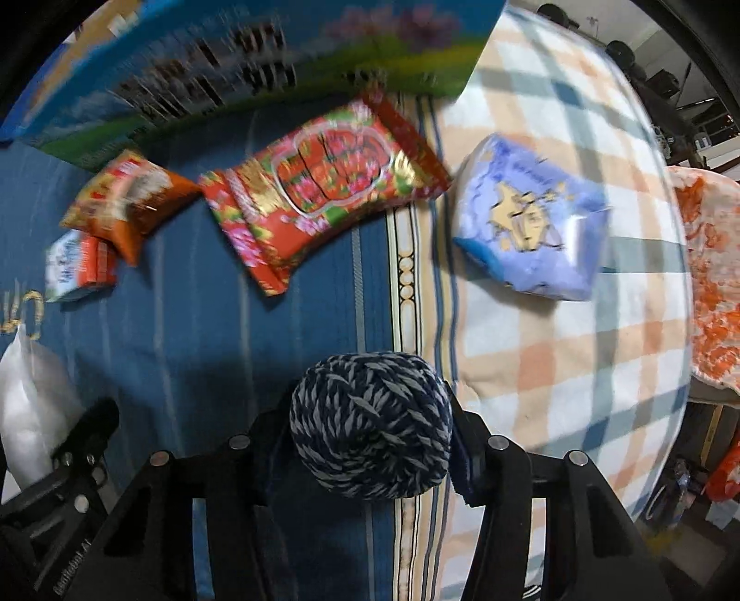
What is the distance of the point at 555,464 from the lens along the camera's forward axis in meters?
0.064

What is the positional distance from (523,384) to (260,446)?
0.128 meters

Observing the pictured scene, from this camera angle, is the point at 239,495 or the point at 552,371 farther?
the point at 552,371

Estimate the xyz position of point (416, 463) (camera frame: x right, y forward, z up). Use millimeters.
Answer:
(14, 75, -44)

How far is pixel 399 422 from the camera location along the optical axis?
75mm

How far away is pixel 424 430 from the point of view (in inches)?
2.90

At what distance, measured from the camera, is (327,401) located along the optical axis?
8.0 centimetres

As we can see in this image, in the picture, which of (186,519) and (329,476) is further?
(329,476)

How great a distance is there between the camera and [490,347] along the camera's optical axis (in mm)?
131

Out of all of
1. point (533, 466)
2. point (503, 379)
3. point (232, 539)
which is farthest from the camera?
point (503, 379)

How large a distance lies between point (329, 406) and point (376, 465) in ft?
0.077

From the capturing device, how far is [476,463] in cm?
6.8

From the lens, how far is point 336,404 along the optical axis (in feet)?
0.258

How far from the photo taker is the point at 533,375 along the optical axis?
0.432 ft

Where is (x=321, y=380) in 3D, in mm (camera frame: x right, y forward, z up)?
(-14, 84, -20)

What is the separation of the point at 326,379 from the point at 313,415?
0.039 ft

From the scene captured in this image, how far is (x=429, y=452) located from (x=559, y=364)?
108mm

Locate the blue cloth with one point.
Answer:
(184, 333)
